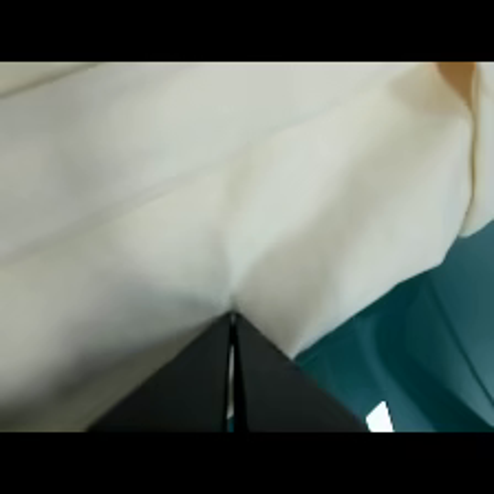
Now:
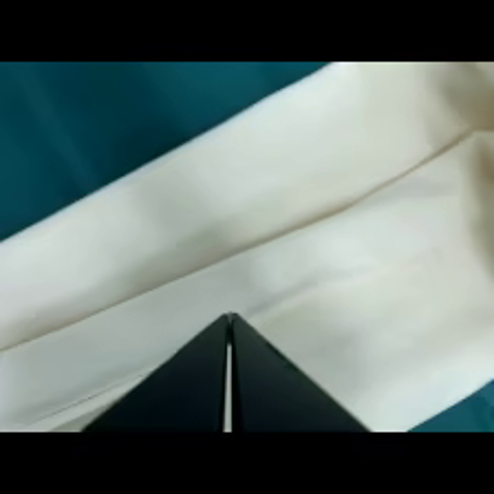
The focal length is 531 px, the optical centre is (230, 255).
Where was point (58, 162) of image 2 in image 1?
out of view
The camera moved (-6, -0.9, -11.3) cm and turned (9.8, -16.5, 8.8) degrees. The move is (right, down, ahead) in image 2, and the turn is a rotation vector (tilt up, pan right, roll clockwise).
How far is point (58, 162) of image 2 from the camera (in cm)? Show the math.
In image 1: out of view, so can't triangulate
Depth by eye ≈ 25.1 cm
